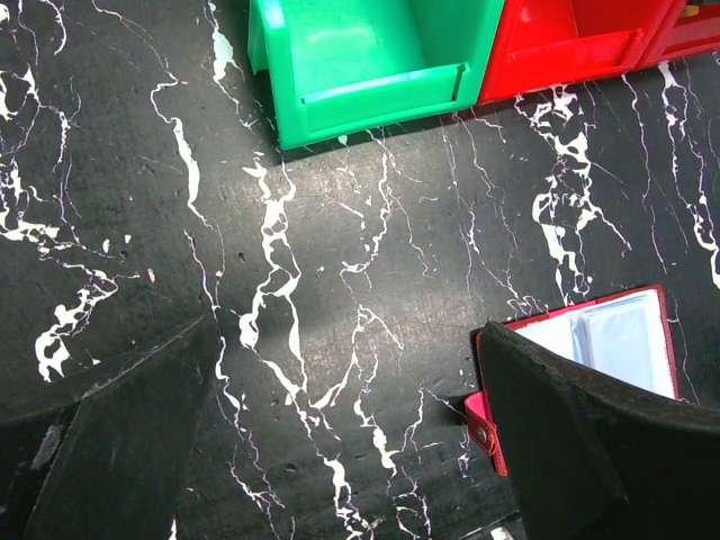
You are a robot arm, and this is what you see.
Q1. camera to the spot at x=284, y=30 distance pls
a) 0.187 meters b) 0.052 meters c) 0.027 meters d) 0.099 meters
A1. a) 0.187 meters

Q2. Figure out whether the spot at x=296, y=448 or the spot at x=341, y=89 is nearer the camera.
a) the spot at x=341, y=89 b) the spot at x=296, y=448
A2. a) the spot at x=341, y=89

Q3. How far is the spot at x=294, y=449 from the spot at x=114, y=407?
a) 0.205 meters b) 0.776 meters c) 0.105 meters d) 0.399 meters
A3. a) 0.205 meters

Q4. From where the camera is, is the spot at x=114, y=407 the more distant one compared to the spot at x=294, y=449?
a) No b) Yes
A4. a) No

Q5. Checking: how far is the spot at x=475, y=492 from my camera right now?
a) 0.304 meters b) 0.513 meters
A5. a) 0.304 meters

